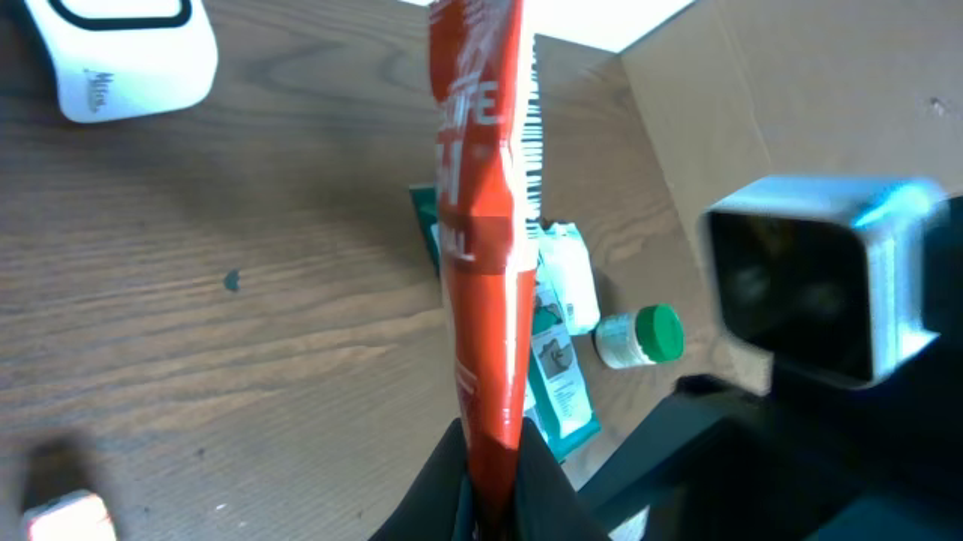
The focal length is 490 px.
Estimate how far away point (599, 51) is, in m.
0.833
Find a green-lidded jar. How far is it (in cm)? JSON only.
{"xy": [640, 338], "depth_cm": 55.1}
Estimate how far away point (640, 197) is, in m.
0.787
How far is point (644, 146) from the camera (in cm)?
85.2
